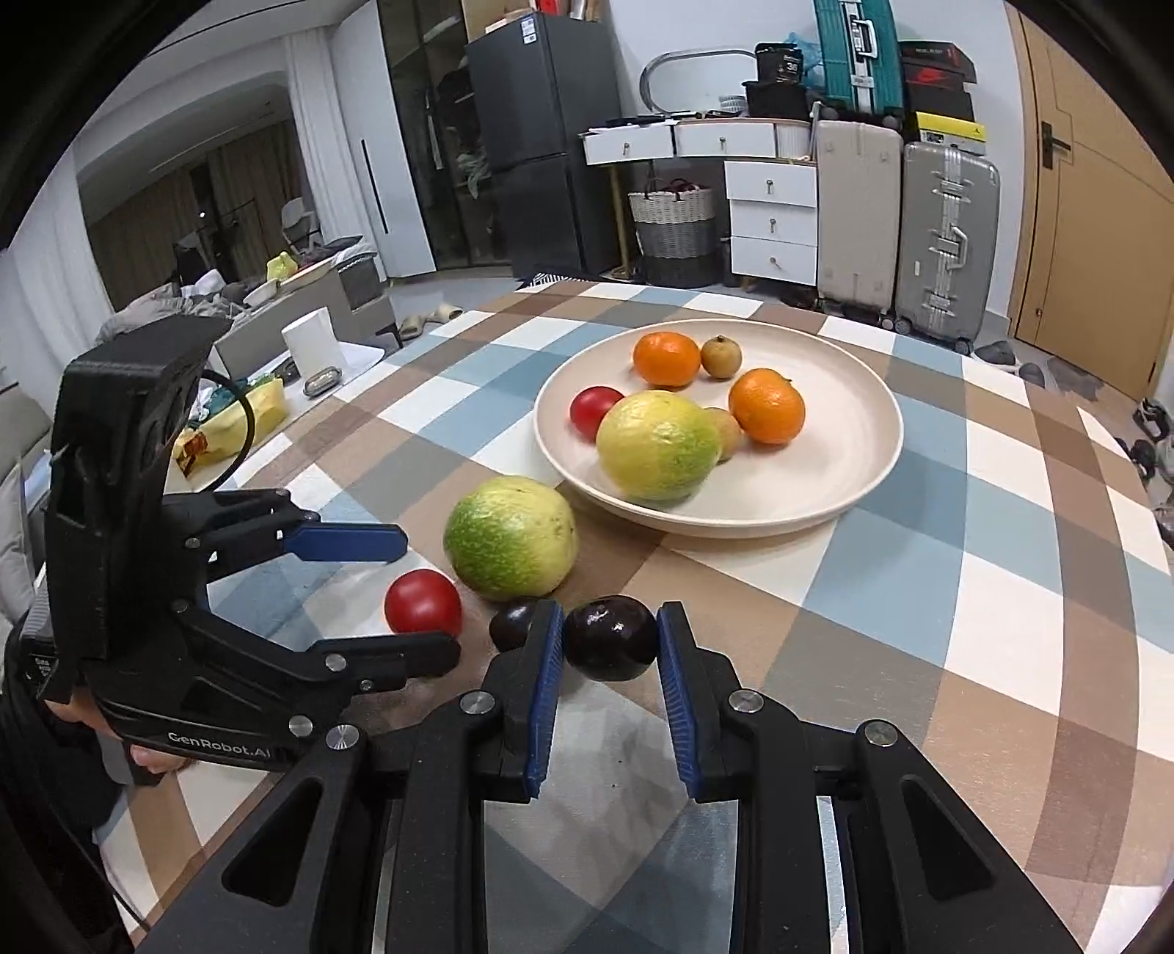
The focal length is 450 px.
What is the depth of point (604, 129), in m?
1.442
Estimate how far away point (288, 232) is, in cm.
278.9
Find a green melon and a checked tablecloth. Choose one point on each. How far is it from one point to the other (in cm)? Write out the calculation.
Green melon: pixel (511, 538), depth ≈ 15.3 cm
Checked tablecloth: pixel (916, 588), depth ≈ 15.7 cm
Difference in the image plane ≈ 16.7 cm
Depth difference = 15.7 - 15.3 = 0.4 cm
Straight-line distance = √(difference in the image plane² + depth difference²) = √(16.7² + 0.4²) = 16.7 cm
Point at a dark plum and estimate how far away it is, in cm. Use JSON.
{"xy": [513, 624], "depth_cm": 14.8}
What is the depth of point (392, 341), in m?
1.716
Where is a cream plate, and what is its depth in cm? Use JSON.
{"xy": [858, 412], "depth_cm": 23.3}
